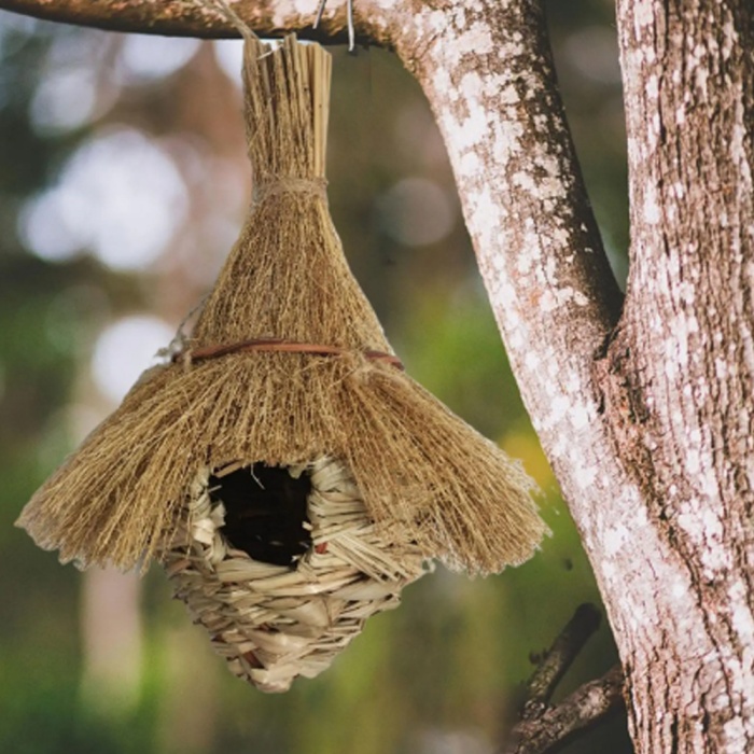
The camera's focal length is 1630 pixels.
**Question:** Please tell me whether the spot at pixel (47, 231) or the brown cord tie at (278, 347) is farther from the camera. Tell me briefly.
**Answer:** The spot at pixel (47, 231) is farther.

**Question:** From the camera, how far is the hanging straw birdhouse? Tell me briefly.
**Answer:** Close to 26.8 inches.

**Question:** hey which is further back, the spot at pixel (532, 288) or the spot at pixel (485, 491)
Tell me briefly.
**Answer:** That would be the spot at pixel (532, 288).

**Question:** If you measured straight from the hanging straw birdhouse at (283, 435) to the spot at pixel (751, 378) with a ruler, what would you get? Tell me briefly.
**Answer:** Just about 9.7 inches.

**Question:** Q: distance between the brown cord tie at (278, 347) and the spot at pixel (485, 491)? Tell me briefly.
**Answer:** My estimate is 4.4 inches.

